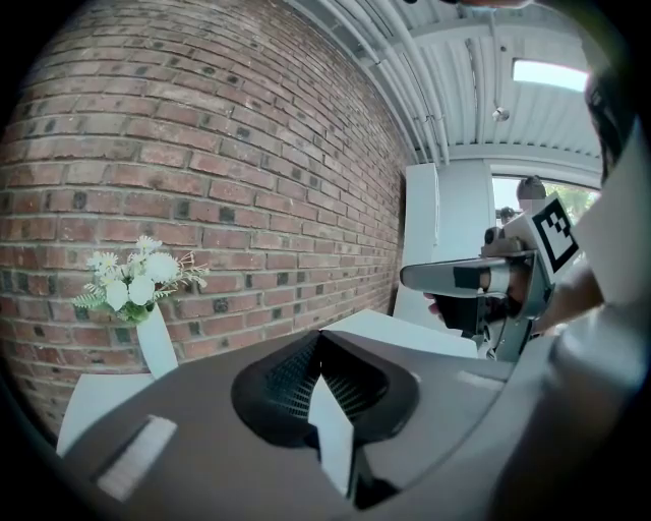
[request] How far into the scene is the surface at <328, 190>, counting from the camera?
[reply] In this image, the depth of the surface at <328, 190> is roughly 59.5 centimetres.
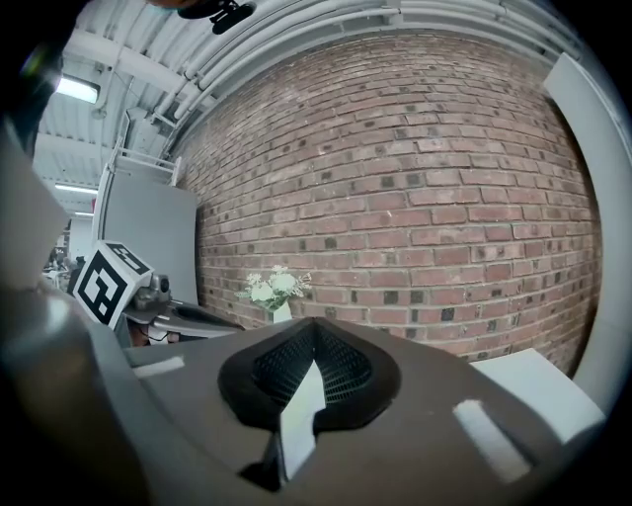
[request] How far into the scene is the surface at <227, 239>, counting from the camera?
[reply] In this image, the depth of the surface at <227, 239> is roughly 70.1 centimetres.
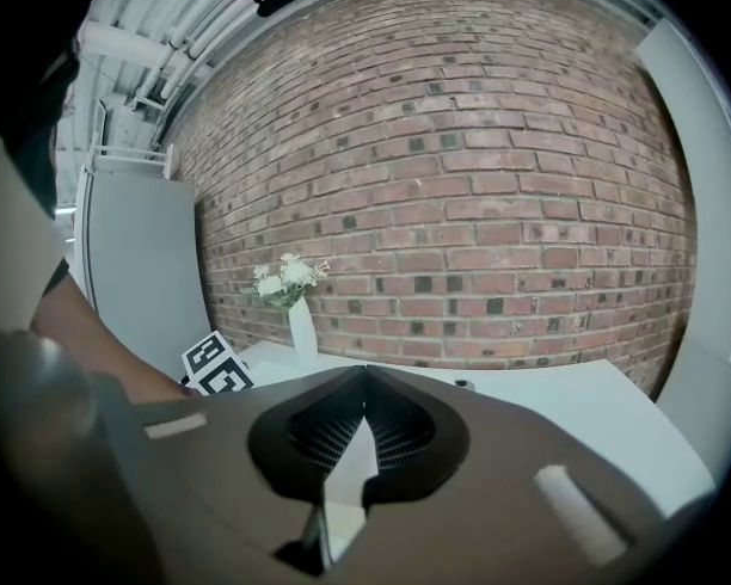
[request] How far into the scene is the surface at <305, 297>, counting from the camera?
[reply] In this image, the depth of the surface at <305, 297> is roughly 57.4 centimetres.
